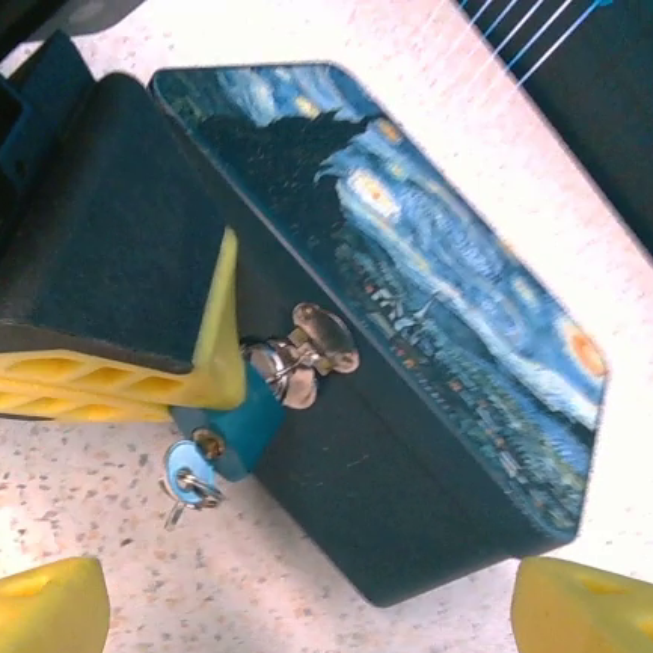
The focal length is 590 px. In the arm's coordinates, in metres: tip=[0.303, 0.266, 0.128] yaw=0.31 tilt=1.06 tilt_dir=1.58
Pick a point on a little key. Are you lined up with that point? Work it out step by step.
Little key: at (184, 481)
Spot straight below the gripper: (130, 646)
Gap right in the picture ≈ -0.011 m, after correcting for the viewing angle (in raw pixels, the point is right of the landing spot)
Gap up in the picture ≈ 0.027 m
Picture right, in the arm's axes = (cos(yaw), sin(yaw)) = (cos(0.31), sin(0.31)) = (0.952, 0.305)
Picture up, in the arm's axes = (-sin(yaw), cos(yaw)) = (-0.305, 0.952)
Move = gap right × picture right + gap up × picture up = -0.011 × (0.952, 0.305) + 0.027 × (-0.305, 0.952) = (-0.019, 0.022) m
Target = tip + move = (0.303, 0.266) + (-0.019, 0.022) = (0.284, 0.288) m
Length of the move = √((-0.019)² + 0.022²) = 0.029 m
Lined up (within 0.02 m)? 0.029 ≥ 0.02, so no
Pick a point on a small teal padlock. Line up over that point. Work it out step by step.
Small teal padlock: at (249, 427)
Spot straight below the gripper: (130, 646)
Gap right in the picture ≈ 0.003 m
Gap up in the picture ≈ 0.042 m
Picture right, in the arm's axes = (cos(yaw), sin(yaw)) = (cos(0.31), sin(0.31)) = (0.952, 0.305)
Picture up, in the arm's axes = (-sin(yaw), cos(yaw)) = (-0.305, 0.952)
Move = gap right × picture right + gap up × picture up = 0.003 × (0.952, 0.305) + 0.042 × (-0.305, 0.952) = (-0.010, 0.041) m
Target = tip + move = (0.303, 0.266) + (-0.010, 0.041) = (0.293, 0.307) m
Length of the move = √((-0.010)² + 0.041²) = 0.042 m
Already lined up (within 0.02 m)? 0.042 ≥ 0.02, so no
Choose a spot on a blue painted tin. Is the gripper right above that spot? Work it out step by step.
Blue painted tin: at (420, 332)
Spot straight below the gripper: (130, 646)
Gap right in the picture ≈ 0.050 m
Gap up in the picture ≈ 0.078 m
Picture right, in the arm's axes = (cos(yaw), sin(yaw)) = (cos(0.31), sin(0.31)) = (0.952, 0.305)
Picture up, in the arm's axes = (-sin(yaw), cos(yaw)) = (-0.305, 0.952)
Move = gap right × picture right + gap up × picture up = 0.050 × (0.952, 0.305) + 0.078 × (-0.305, 0.952) = (0.024, 0.090) m
Target = tip + move = (0.303, 0.266) + (0.024, 0.090) = (0.327, 0.356) m
Length of the move = √(0.024² + 0.090²) = 0.093 m
Lined up (within 0.02 m)? 0.093 ≥ 0.02, so no
